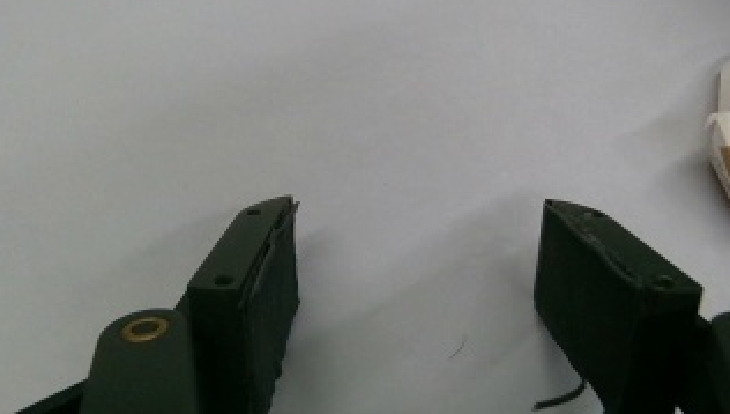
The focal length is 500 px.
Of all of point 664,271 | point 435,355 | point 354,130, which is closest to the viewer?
point 664,271

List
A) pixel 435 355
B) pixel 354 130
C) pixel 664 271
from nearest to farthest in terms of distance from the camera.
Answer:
pixel 664 271 → pixel 435 355 → pixel 354 130

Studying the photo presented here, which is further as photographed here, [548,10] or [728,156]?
[548,10]

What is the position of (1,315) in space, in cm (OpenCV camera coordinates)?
(-7.8, 2.3, 10.8)

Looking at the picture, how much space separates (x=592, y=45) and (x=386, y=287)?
8.7cm

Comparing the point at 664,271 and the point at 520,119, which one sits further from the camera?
the point at 520,119

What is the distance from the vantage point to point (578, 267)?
7.9 cm

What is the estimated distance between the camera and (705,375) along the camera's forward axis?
62 millimetres

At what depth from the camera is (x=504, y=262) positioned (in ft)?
0.365

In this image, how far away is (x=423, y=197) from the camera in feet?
0.385

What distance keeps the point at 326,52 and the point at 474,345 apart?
0.083m

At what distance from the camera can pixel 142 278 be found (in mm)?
111

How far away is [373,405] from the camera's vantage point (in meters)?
0.100

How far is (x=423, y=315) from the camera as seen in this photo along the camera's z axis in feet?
0.351

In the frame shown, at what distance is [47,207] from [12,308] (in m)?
0.024

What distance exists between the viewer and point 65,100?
128 mm

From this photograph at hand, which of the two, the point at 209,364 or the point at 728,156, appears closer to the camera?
the point at 209,364

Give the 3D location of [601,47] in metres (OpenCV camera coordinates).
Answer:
(0.064, -0.043, 0.133)

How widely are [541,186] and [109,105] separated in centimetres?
10.9

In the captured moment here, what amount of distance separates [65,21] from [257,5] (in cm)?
5.2

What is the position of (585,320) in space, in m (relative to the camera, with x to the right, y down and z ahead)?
(0.035, 0.018, 0.077)

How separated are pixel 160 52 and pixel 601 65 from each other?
0.117 m

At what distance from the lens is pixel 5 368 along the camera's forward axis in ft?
0.342
